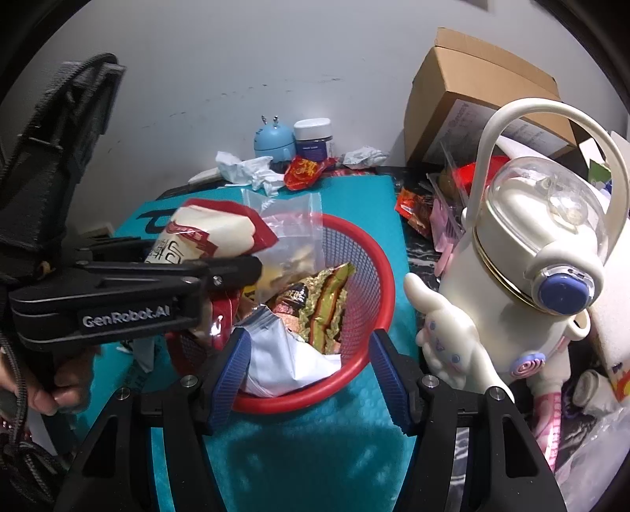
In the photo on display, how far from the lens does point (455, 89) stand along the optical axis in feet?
0.57

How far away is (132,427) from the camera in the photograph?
0.05 m

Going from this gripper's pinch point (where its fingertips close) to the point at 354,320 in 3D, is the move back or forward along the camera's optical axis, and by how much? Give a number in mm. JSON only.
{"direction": "forward", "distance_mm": 36}

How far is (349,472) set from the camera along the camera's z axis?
11.9cm

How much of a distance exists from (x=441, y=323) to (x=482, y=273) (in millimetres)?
33

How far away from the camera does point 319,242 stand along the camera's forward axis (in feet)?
0.66

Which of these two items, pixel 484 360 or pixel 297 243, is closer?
pixel 484 360

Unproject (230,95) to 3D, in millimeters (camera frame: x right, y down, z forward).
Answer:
(-167, -363, 394)

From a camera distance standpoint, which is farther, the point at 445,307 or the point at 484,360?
the point at 445,307

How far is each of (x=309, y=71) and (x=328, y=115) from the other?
102mm

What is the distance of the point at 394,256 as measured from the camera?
249mm

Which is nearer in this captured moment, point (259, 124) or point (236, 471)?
point (236, 471)

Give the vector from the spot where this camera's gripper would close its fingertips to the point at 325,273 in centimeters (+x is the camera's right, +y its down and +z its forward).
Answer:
(1.0, -3.3, 4.4)

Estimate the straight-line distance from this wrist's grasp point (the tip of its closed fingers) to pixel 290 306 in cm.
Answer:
3.6

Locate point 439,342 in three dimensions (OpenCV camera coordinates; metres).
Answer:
(0.068, 0.039, 0.111)

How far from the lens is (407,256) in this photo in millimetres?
263

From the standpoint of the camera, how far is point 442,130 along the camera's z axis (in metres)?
0.26

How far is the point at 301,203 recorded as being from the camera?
0.20 metres

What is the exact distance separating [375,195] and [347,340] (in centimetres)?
25.1

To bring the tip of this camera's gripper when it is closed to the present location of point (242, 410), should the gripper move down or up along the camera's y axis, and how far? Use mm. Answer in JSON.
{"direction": "down", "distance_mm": 43}

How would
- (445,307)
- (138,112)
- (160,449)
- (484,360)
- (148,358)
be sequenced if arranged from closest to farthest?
(484,360)
(445,307)
(160,449)
(148,358)
(138,112)

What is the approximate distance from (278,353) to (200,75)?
56.3 centimetres

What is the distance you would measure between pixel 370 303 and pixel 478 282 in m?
0.08

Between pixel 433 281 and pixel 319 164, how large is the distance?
0.29 metres

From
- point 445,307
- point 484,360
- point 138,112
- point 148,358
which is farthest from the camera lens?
point 138,112

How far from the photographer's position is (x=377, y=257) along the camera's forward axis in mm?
174

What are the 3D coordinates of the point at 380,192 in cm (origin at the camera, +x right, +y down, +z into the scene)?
(10.7, -11.6, 34.5)
